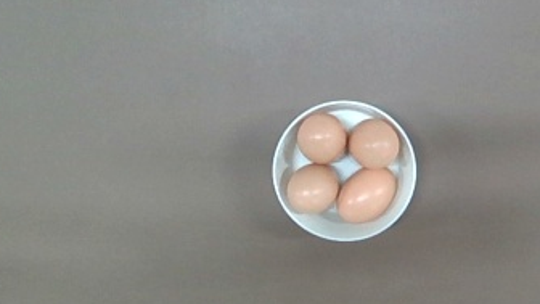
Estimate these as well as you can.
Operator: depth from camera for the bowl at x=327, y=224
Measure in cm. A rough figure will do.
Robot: 53
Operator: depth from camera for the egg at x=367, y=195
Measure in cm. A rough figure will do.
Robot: 51
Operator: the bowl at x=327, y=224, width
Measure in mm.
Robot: 122
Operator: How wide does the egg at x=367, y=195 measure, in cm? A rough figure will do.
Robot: 5
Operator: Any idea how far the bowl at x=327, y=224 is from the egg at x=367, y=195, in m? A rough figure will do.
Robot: 0.05
